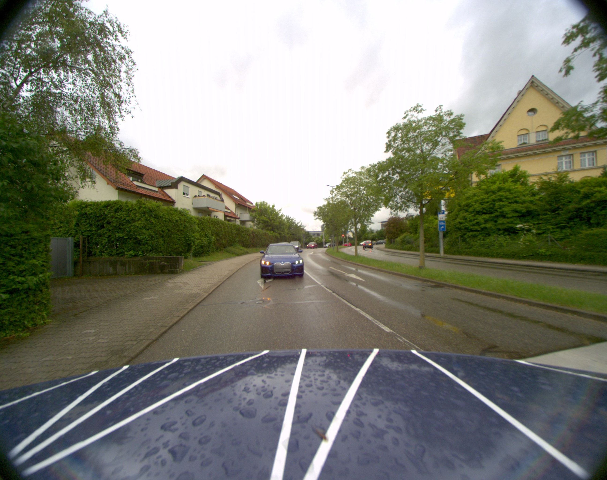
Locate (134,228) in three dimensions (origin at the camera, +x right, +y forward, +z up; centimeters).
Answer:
(-781, 979, 62)

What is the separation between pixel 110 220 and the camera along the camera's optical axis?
32.3 ft

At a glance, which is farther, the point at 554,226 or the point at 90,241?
the point at 554,226

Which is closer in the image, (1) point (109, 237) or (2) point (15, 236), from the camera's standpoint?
(2) point (15, 236)

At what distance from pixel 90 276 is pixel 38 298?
8077 millimetres

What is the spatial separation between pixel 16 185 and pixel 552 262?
2150 centimetres

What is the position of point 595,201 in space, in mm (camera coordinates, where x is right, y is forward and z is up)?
(16844, 12327, 2362)

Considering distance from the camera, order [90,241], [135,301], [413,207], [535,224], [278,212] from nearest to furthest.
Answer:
[135,301], [413,207], [90,241], [535,224], [278,212]

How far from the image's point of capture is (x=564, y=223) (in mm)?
13408

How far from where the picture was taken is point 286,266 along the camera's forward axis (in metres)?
8.44

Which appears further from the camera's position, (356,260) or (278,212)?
(278,212)

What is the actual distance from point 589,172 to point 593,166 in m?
0.93

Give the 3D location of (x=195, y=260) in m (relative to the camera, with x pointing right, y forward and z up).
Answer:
(-8.29, 16.25, -1.37)

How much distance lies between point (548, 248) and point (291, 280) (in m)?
16.9

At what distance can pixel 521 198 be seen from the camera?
16436 mm

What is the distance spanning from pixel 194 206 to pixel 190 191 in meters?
1.83

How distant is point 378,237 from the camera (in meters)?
75.7

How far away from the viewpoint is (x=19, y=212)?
11.8 ft

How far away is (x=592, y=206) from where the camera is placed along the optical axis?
40.3 ft

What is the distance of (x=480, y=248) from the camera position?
17228 mm

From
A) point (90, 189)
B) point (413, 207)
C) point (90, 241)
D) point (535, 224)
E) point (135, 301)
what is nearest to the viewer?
point (90, 189)

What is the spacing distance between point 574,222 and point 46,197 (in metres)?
23.6

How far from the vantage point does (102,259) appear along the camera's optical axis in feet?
33.5
